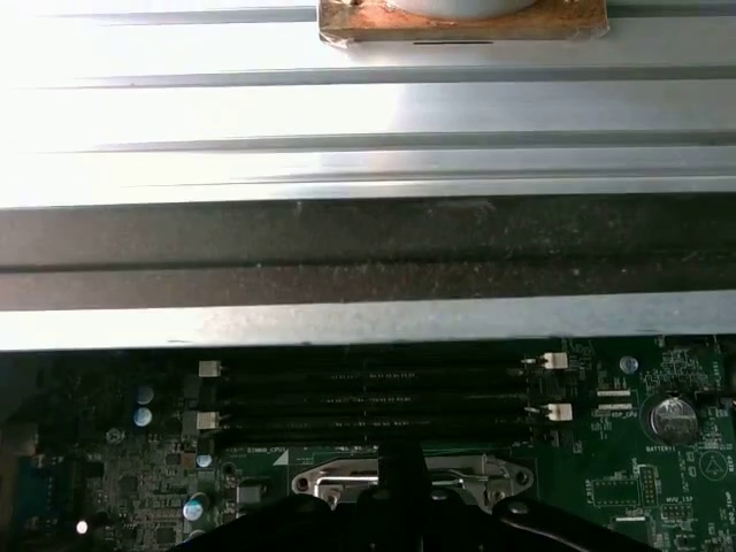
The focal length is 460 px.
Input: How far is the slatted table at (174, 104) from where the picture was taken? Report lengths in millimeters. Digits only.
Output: 246
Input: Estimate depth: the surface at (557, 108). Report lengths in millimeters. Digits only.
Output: 246
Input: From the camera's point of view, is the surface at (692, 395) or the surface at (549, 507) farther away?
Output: surface at (692, 395)
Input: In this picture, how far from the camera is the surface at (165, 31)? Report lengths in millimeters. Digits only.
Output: 254
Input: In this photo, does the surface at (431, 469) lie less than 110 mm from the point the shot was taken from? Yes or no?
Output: no
